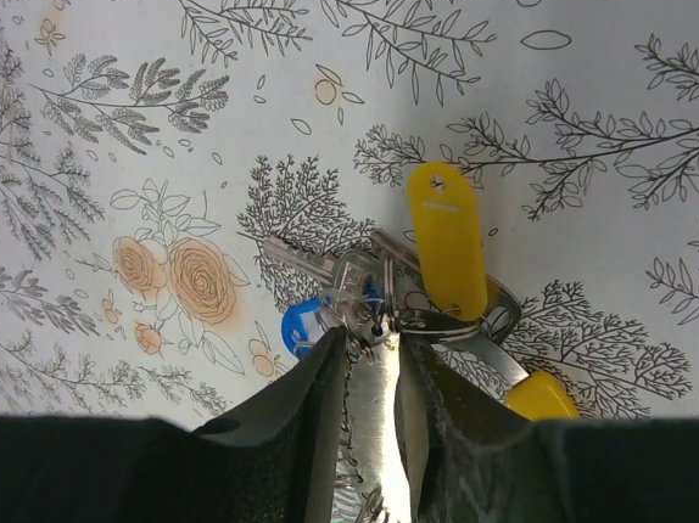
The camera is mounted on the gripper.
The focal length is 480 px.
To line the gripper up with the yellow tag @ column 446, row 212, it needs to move 2.0 centimeters to the right.
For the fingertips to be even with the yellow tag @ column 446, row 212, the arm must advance 1.6 centimeters.
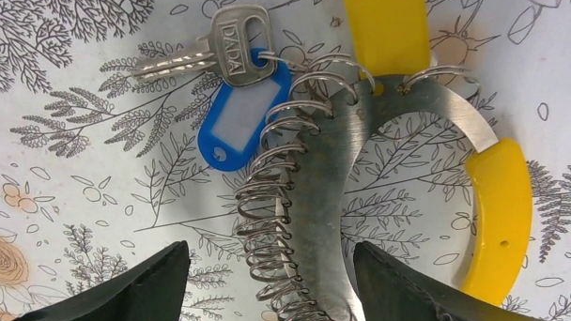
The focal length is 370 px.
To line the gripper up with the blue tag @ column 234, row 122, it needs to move 1.4 centimeters to the left.
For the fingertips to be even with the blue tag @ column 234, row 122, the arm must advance 2.7 centimeters.
